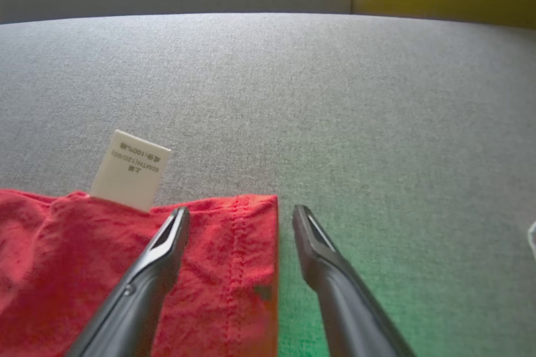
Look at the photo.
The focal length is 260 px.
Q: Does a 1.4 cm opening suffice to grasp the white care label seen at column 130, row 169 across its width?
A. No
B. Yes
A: A.
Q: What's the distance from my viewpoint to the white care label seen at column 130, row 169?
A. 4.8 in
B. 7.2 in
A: A.
